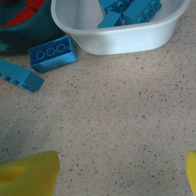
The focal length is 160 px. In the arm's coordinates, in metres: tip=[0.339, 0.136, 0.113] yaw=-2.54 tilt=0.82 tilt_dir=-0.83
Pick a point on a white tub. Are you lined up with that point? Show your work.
White tub: at (110, 38)
Going straight down, the gripper lands at: (134, 158)
Error right in the picture ≈ -0.018 m
Error up in the picture ≈ 0.130 m
Picture right, in the arm's axes = (cos(yaw), sin(yaw)) = (cos(-2.54), sin(-2.54)) = (-0.824, -0.566)
Picture up, in the arm's axes = (-sin(yaw), cos(yaw)) = (0.566, -0.824)
Move = error right * picture right + error up * picture up = -0.018 * (-0.824, -0.566) + 0.130 * (0.566, -0.824) = (0.088, -0.097) m
Target = tip + move = (0.339, 0.136) + (0.088, -0.097) = (0.427, 0.039) m
Distance to move = sqrt(0.088^2 + (-0.097)^2) = 0.131 m
Lined up (within 0.02 m)? 0.131 >= 0.02, so no
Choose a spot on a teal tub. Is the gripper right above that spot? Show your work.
Teal tub: at (20, 38)
Going straight down, the gripper lands at: (134, 158)
Error right in the picture ≈ -0.143 m
Error up in the picture ≈ 0.152 m
Picture right, in the arm's axes = (cos(yaw), sin(yaw)) = (cos(-2.54), sin(-2.54)) = (-0.824, -0.566)
Picture up, in the arm's axes = (-sin(yaw), cos(yaw)) = (0.566, -0.824)
Move = error right * picture right + error up * picture up = -0.143 * (-0.824, -0.566) + 0.152 * (0.566, -0.824) = (0.204, -0.044) m
Target = tip + move = (0.339, 0.136) + (0.204, -0.044) = (0.543, 0.092) m
Distance to move = sqrt(0.204^2 + (-0.044)^2) = 0.209 m
Lined up (within 0.02 m)? 0.209 >= 0.02, so no
